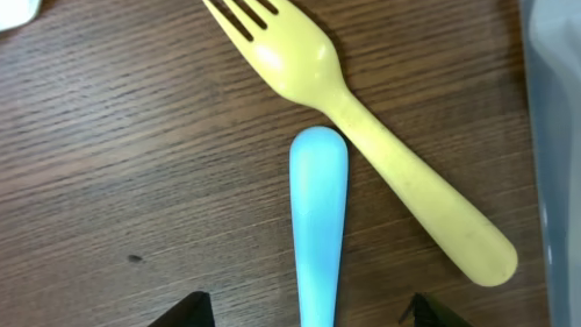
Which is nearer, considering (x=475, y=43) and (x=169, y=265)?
(x=475, y=43)

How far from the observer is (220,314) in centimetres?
16.4

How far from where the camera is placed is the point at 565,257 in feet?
0.50

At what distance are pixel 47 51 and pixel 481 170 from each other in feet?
0.57

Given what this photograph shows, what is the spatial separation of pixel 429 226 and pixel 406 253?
16 mm

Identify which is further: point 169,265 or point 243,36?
point 169,265

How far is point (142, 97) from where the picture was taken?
14.9 cm

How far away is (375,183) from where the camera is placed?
5.92 inches

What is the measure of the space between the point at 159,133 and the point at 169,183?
2.0cm

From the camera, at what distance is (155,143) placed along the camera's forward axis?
0.498ft

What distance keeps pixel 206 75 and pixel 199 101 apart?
0.034ft

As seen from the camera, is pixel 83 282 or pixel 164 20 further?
pixel 83 282

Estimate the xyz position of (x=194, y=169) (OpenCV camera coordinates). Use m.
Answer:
(-0.038, 0.002, 0.153)

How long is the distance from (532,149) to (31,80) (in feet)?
0.65

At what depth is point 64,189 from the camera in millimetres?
157

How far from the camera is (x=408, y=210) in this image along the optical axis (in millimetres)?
151

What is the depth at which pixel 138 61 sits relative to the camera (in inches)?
5.76

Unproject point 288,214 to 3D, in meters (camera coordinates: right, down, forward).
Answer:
(0.000, 0.021, 0.155)

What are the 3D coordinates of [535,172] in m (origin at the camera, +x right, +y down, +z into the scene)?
(0.099, 0.004, 0.146)

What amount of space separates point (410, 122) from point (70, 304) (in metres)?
0.16

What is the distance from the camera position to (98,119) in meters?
0.15
